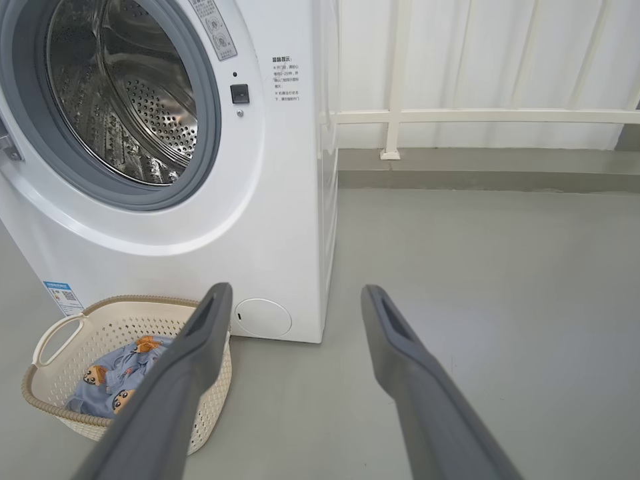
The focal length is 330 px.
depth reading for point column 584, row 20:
38.6 inches
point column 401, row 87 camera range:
42.6 inches
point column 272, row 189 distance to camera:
17.2 inches
